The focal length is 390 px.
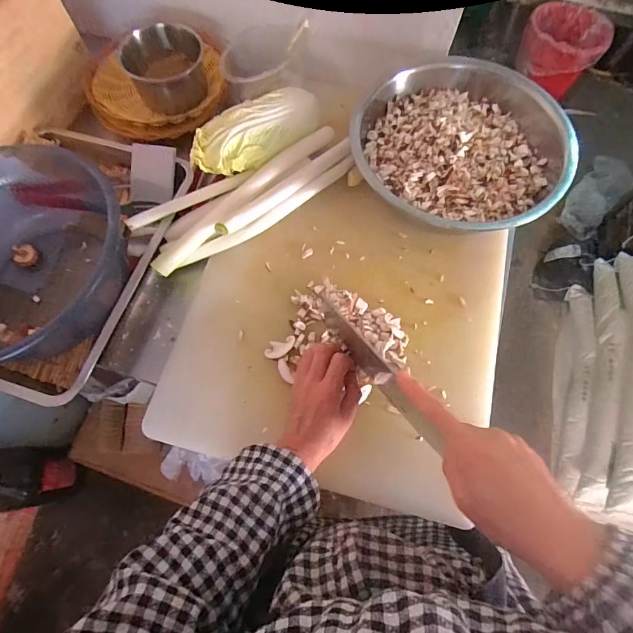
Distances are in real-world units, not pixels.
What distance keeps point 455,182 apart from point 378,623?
49.8 centimetres

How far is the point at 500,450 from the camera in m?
0.294

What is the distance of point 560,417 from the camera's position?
1.278m

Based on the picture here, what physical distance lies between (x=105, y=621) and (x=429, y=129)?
0.635m

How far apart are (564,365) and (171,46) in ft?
4.741

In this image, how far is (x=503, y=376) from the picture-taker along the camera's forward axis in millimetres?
1453

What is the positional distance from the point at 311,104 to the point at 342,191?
0.453 ft

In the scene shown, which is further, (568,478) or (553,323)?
(553,323)

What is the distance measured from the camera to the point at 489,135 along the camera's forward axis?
0.570 metres

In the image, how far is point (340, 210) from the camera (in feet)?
1.955

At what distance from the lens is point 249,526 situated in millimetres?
341

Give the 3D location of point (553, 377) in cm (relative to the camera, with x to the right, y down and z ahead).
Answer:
(83.1, 21.4, 135.3)

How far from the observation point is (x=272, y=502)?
1.180 ft

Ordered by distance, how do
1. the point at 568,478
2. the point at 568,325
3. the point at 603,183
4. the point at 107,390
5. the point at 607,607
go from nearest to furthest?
the point at 607,607 → the point at 107,390 → the point at 568,478 → the point at 568,325 → the point at 603,183

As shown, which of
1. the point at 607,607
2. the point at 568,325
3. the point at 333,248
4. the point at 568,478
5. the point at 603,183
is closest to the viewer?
the point at 607,607

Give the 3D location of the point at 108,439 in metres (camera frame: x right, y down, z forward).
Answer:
(-0.507, 0.299, 0.939)

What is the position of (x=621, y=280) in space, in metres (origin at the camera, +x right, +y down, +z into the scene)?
(0.927, -0.110, 1.173)

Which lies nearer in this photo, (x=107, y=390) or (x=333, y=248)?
(x=333, y=248)

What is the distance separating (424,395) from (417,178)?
329 millimetres

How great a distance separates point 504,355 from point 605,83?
1737 millimetres

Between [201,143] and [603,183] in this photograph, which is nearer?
[201,143]

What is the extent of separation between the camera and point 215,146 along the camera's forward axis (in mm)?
538

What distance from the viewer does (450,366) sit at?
50.5 cm
